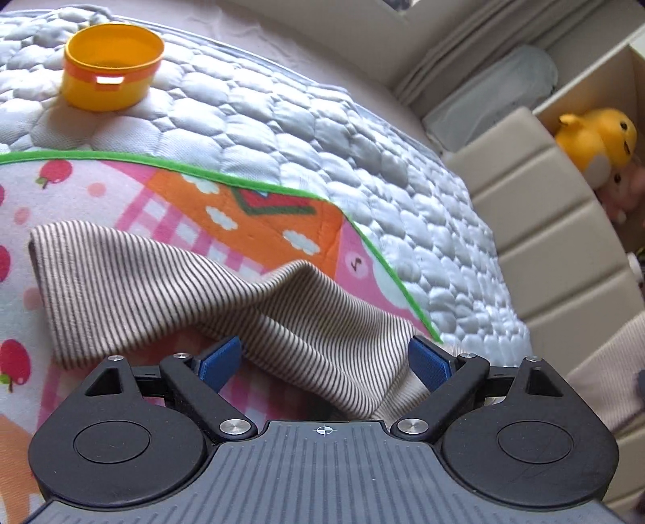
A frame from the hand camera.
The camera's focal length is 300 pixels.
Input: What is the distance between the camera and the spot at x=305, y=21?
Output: 1022 millimetres.
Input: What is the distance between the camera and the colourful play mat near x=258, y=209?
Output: 282 millimetres.
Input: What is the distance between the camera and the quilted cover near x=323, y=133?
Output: 442 millimetres.
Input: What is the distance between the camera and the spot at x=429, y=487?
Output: 41 millimetres.
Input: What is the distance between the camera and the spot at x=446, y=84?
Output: 1303 millimetres.
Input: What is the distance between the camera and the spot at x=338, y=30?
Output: 1080 millimetres.
